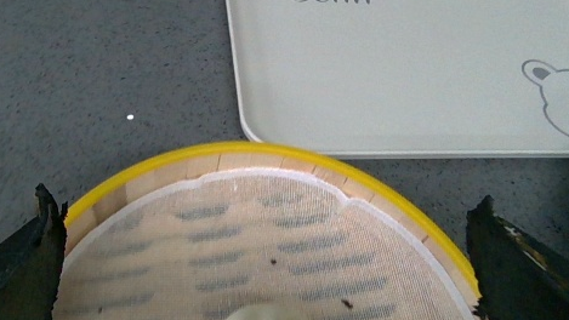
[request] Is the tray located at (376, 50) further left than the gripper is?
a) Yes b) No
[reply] b
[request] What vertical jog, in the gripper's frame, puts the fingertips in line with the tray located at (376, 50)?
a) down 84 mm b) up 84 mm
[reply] a
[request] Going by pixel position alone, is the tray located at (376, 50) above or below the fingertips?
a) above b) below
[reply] a
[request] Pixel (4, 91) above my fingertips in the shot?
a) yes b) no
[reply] a
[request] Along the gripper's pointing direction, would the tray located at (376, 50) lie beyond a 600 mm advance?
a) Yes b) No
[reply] b
